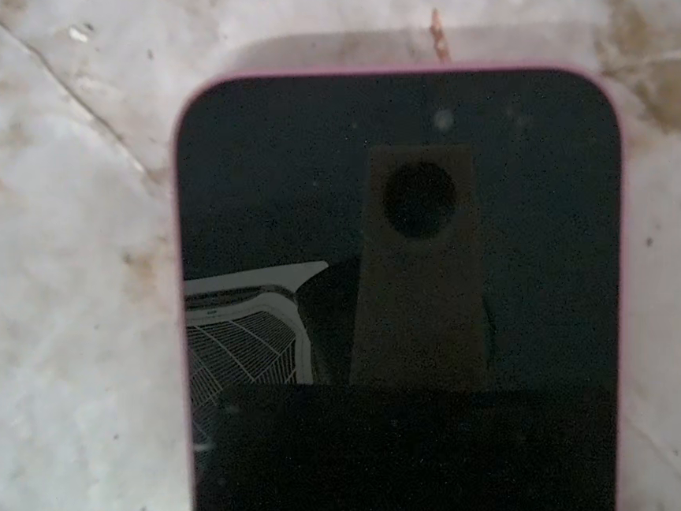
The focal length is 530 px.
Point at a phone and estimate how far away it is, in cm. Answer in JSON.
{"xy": [381, 404], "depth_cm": 8.7}
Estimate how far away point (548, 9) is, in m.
0.09
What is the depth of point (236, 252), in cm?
8.7
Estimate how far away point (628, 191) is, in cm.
9.3
